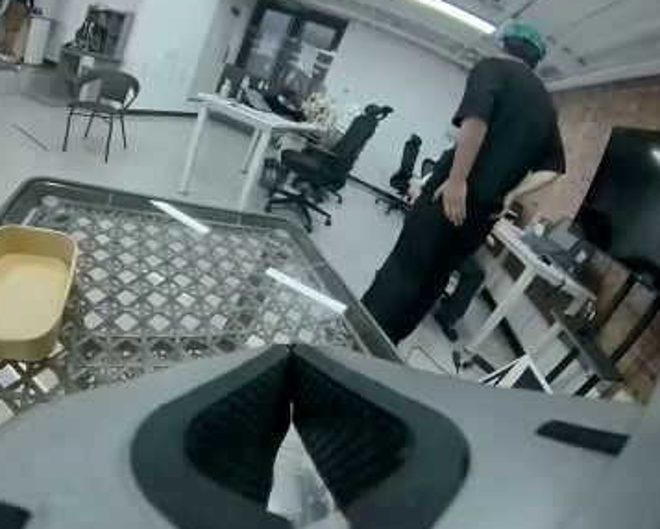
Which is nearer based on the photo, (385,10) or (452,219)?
(452,219)

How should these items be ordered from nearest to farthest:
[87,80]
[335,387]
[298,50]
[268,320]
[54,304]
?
[335,387], [54,304], [268,320], [87,80], [298,50]

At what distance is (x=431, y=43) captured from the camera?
3.441 metres

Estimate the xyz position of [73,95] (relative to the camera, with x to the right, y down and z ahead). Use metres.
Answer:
(-3.408, -2.140, 2.321)

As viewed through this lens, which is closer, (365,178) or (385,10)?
(385,10)

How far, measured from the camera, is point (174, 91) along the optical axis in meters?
3.404

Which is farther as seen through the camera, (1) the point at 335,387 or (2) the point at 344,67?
(2) the point at 344,67

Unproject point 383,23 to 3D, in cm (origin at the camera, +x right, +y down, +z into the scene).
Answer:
(98.1, -367.6, 336.7)

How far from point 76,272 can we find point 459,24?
15.224 ft

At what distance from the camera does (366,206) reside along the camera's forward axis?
12.616 ft

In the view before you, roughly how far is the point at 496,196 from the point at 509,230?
1541 mm

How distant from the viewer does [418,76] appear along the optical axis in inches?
151.34

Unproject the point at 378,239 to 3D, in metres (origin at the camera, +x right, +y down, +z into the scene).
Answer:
(0.510, -0.256, 2.960)

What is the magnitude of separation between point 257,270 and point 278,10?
5.380 meters

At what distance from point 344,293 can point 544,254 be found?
1.775 m

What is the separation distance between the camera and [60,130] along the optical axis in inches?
66.58

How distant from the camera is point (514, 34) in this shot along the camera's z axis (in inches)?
34.25

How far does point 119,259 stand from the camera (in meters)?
0.351

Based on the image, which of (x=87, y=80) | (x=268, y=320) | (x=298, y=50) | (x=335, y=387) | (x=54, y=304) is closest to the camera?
(x=335, y=387)

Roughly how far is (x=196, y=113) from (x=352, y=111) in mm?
2952

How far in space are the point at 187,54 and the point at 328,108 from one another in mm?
2425

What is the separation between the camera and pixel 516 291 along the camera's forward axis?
5.563 ft

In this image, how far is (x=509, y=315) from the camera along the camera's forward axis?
247.2 centimetres
